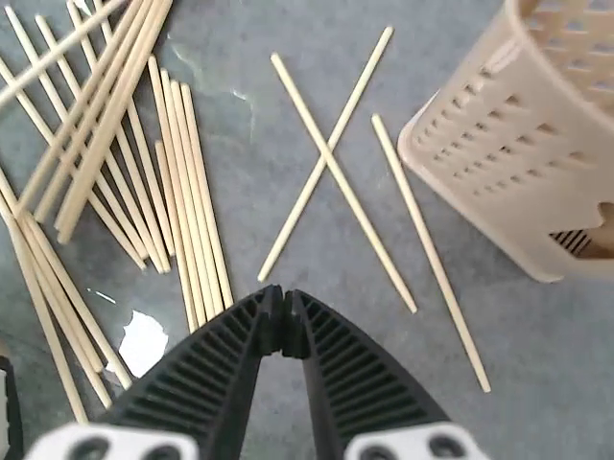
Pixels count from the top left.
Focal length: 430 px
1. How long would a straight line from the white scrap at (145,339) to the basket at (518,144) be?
About 24.3 centimeters, straight-line.
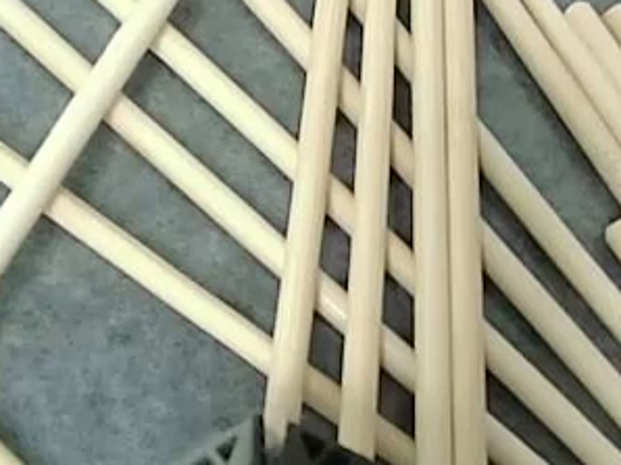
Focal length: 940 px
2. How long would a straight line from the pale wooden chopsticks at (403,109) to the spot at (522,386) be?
About 5.2 centimeters, straight-line.
